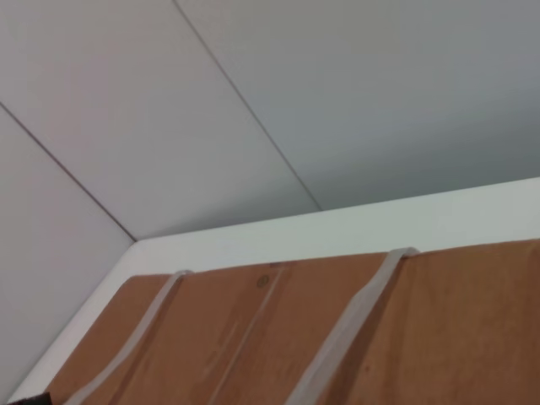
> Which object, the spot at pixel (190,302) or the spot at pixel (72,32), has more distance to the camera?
The spot at pixel (72,32).
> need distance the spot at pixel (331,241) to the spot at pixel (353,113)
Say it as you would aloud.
Fifteen centimetres.
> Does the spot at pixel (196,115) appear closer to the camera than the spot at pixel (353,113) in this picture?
No.
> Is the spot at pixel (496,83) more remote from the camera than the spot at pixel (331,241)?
No.
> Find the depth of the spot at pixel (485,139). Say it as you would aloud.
Fifty-four centimetres.
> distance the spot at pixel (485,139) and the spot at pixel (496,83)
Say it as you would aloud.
Seven centimetres.
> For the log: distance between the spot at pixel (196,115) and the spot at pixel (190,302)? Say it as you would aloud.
Thirty-eight centimetres.
